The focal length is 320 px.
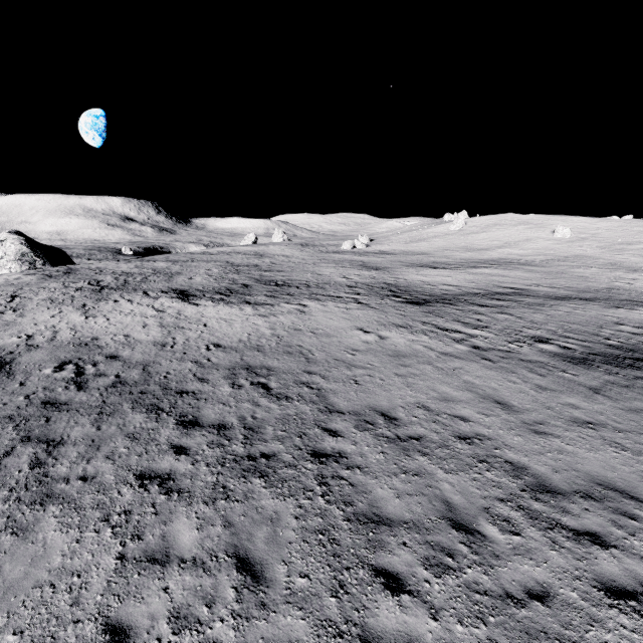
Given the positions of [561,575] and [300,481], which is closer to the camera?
[561,575]

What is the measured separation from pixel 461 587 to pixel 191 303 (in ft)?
77.9

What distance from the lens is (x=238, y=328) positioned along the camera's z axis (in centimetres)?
1888

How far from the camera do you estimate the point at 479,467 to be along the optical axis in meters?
7.93

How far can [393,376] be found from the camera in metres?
12.9

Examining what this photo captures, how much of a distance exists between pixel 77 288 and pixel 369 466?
32602 millimetres

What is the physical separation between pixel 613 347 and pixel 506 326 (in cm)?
502

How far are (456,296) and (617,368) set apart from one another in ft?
50.8

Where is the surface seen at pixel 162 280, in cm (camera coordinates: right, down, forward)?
(-1735, -443, 3503)

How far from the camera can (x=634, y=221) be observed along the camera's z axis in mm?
67000

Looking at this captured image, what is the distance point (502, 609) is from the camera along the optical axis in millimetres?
4949

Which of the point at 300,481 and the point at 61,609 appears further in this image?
the point at 300,481

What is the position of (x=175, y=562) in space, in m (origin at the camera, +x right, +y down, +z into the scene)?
(-2.54, 4.18, 5.59)

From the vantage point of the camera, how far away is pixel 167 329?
18500 mm

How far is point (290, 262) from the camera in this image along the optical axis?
54719mm

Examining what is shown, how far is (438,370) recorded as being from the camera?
13.5m

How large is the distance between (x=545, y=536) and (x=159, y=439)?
9.17m

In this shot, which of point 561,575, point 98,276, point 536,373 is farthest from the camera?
point 98,276

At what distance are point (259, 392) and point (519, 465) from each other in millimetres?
8004

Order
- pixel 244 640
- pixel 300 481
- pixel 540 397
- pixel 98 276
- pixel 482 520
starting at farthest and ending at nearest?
pixel 98 276 → pixel 540 397 → pixel 300 481 → pixel 482 520 → pixel 244 640

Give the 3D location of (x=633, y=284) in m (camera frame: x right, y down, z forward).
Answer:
(33.81, -3.97, 34.84)

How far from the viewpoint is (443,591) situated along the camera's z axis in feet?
17.0

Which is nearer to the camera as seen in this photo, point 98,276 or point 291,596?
point 291,596
